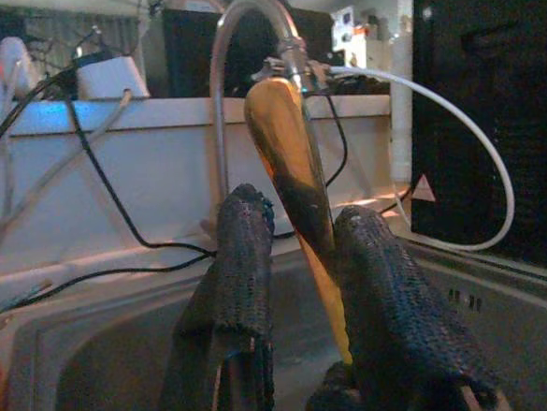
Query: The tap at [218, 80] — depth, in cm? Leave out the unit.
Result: 48.0
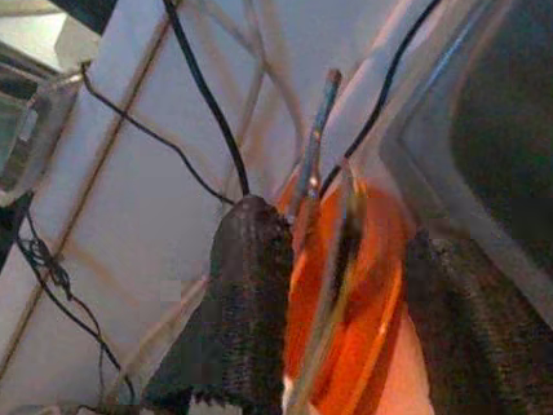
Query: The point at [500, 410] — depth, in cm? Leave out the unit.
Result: 6.1
